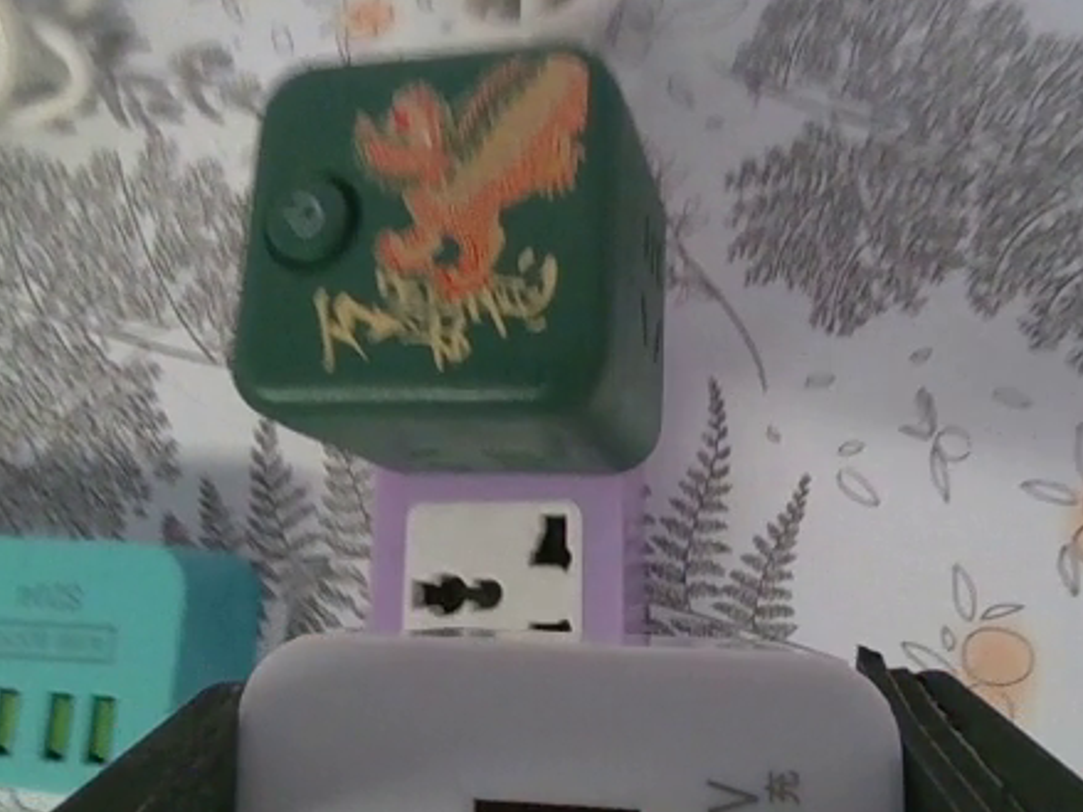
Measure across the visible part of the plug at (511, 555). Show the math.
Physical size ~ 5.0 cm
Opposite edges: (374, 554), (640, 556)
Size in pixels = sqrt((640 - 374)**2 + (556 - 554)**2) = 266 px
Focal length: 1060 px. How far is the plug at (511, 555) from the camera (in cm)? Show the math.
Distance = focal length * physical size / size in pixels = 1060 * 5.0 / 266 = 19.9 cm
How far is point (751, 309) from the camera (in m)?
0.230
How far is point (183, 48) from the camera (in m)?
0.279
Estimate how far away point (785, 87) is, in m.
0.241
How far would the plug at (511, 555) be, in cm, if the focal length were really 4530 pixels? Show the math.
Distance = focal length * physical size / size in pixels = 4530 * 5.0 / 266 = 85.2 cm
